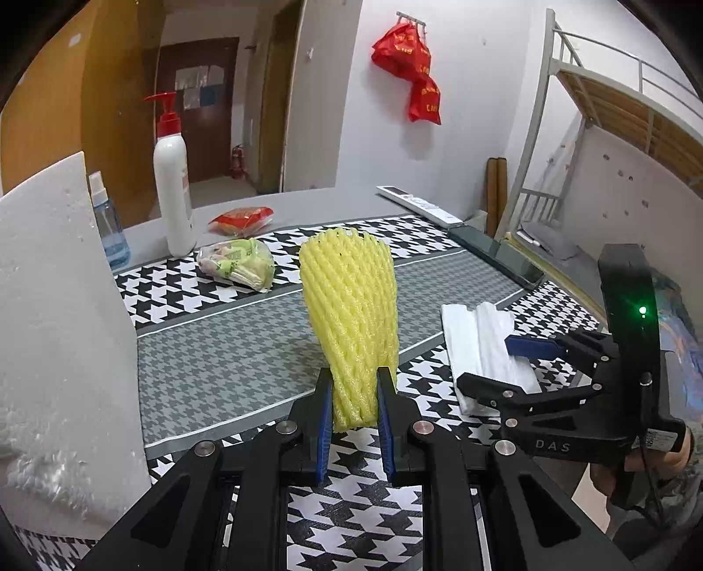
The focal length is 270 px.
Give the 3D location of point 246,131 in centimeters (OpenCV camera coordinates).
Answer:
(-134.3, -217.7, 268.5)

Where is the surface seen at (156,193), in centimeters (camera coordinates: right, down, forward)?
(-244.0, -139.4, 247.1)

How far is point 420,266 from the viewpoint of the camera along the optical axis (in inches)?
12.80

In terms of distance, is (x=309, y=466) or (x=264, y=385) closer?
(x=309, y=466)

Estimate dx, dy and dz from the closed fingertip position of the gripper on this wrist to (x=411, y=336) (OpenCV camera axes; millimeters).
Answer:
(50, -8, 100)

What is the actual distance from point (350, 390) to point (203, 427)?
0.366 ft

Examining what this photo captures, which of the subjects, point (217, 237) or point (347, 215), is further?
point (347, 215)

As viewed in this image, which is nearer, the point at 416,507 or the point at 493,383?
the point at 416,507

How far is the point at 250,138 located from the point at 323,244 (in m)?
3.304

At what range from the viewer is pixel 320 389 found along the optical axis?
10.2 cm

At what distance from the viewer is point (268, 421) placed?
15.5 cm

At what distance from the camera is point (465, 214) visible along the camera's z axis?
81.44 inches

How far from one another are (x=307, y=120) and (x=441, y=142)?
874 millimetres

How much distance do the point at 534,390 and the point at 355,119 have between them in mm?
1380

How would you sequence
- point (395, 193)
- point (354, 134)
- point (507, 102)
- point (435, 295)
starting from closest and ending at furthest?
point (435, 295) < point (395, 193) < point (354, 134) < point (507, 102)

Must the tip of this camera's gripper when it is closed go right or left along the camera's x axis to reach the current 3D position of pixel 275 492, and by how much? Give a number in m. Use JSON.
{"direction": "left", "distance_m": 0.019}

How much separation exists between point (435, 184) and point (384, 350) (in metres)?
1.851

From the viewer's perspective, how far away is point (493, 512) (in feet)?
0.164

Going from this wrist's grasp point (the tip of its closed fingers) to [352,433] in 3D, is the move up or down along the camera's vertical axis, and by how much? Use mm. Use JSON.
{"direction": "down", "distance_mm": 46}

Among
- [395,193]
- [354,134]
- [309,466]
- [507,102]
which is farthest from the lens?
[507,102]

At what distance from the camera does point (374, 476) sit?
5.37 inches

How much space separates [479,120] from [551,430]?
213.6 centimetres

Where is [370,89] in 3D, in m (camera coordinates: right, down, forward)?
(0.086, -1.081, 1.034)

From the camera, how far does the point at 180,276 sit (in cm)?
25.2

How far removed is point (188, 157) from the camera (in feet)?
8.774

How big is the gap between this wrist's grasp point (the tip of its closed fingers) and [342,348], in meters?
0.025

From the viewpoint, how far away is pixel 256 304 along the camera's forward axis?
0.777 feet
